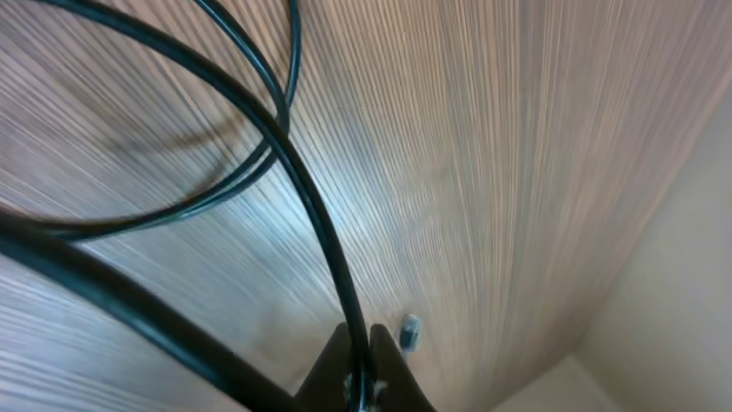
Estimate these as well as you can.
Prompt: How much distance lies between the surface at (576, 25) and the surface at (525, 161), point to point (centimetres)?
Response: 8.9

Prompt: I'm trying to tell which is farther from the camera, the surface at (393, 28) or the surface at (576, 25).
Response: surface at (576, 25)

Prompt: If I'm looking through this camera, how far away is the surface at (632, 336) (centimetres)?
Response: 70.6

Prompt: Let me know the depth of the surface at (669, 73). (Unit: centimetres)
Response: 27.5

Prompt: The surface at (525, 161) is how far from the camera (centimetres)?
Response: 25.7

